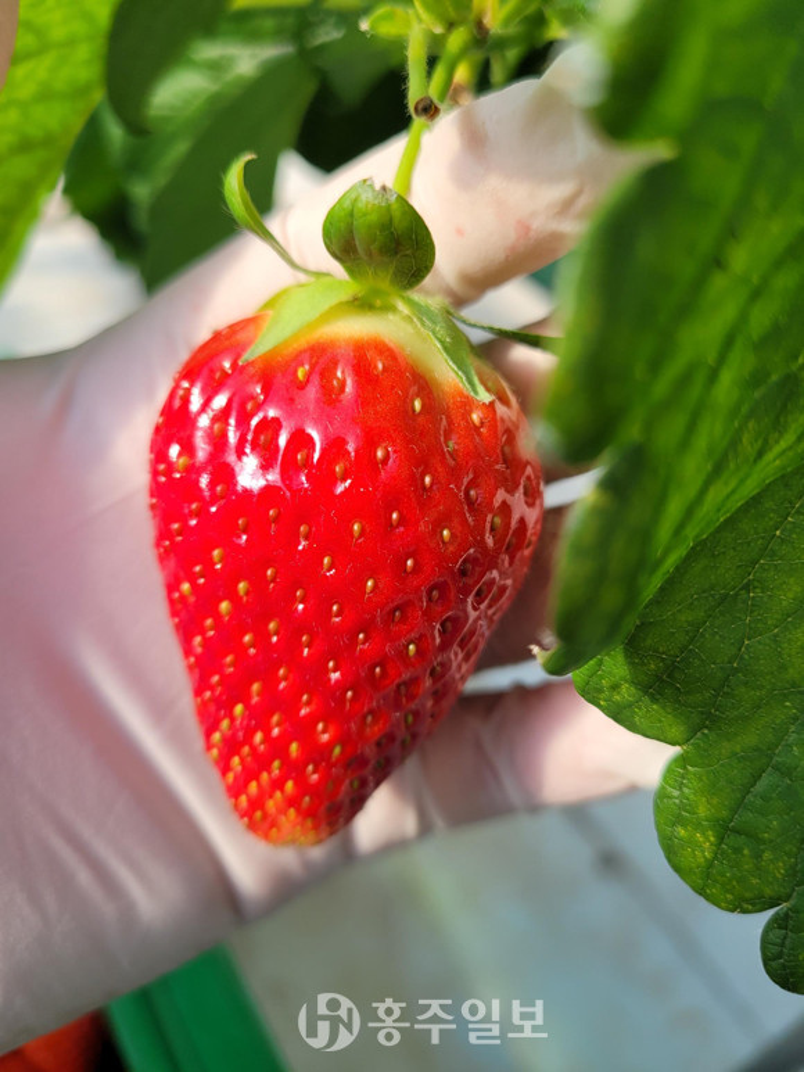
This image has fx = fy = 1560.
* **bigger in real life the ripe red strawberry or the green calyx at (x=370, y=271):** the ripe red strawberry
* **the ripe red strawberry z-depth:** 17.9 cm
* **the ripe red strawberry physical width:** 4.3 cm
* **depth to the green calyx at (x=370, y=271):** 17.5 cm
